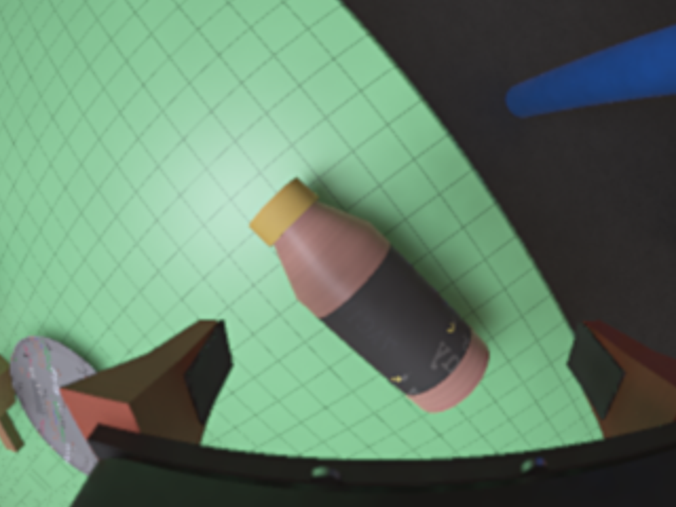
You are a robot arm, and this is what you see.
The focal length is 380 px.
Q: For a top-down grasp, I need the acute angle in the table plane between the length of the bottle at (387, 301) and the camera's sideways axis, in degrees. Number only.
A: 45
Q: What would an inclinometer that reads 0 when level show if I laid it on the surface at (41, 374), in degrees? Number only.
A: 0
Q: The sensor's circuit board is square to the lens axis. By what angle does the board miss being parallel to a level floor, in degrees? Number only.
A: 16
